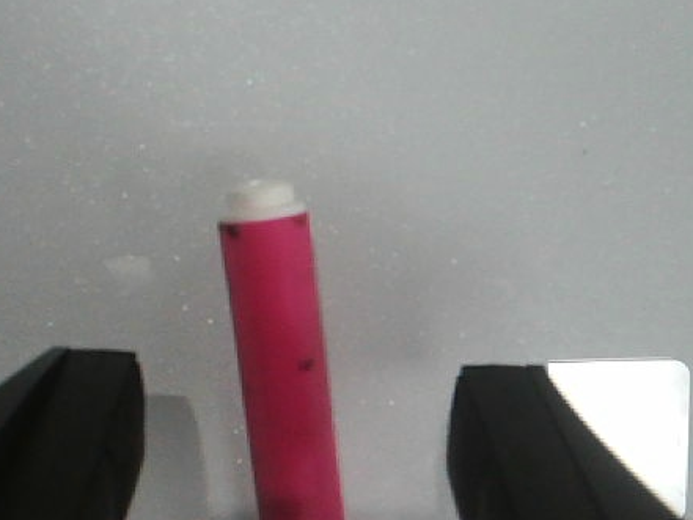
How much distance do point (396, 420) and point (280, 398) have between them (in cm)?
2.8

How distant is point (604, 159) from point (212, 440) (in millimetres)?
88

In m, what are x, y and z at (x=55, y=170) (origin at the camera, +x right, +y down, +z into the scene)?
(-0.052, -0.016, 0.135)

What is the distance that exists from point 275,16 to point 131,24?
2.5 centimetres

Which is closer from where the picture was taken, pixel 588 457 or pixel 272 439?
pixel 588 457

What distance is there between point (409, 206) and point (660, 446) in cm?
6.6

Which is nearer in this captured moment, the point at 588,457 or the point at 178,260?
the point at 588,457

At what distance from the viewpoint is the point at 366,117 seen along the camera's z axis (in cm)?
13.8

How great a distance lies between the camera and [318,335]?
0.131 m

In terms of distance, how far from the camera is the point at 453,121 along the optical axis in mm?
139

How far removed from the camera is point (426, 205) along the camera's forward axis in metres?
0.141

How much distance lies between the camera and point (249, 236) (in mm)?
123

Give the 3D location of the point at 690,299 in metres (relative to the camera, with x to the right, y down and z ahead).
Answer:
(0.063, 0.007, 0.147)

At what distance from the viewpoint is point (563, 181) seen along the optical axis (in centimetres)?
14.2

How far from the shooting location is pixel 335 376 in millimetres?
143

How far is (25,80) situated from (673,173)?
0.117 metres

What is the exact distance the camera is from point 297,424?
0.129m

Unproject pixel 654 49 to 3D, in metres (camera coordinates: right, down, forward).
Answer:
(0.055, -0.038, 0.141)

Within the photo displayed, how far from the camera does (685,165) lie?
14.4 cm

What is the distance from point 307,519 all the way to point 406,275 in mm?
46
